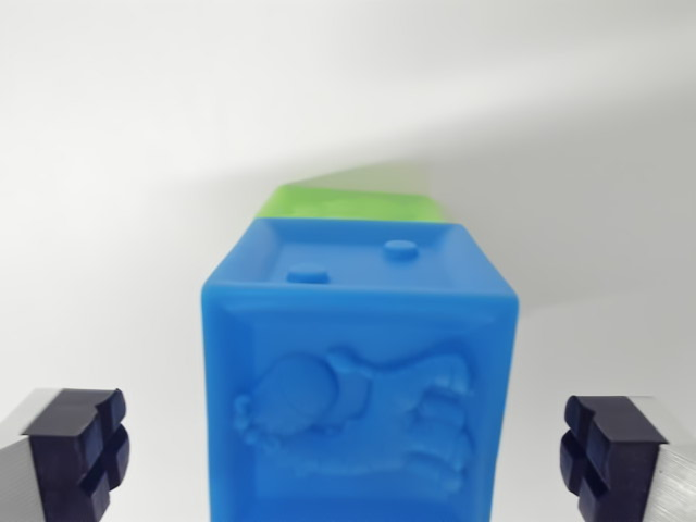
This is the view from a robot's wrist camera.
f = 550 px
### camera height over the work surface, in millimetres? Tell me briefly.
The camera is 188 millimetres above the work surface.

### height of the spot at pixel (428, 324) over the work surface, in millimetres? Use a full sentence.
Relative to the work surface, the height of the spot at pixel (428, 324) is 100 millimetres.

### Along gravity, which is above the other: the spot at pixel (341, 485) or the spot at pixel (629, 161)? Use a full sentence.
Of the spot at pixel (341, 485) and the spot at pixel (629, 161), the spot at pixel (341, 485) is higher.

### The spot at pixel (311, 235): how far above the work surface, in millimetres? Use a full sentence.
Measured up from the work surface, the spot at pixel (311, 235) is at 60 millimetres.

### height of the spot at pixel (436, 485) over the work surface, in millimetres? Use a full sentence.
Relative to the work surface, the height of the spot at pixel (436, 485) is 101 millimetres.

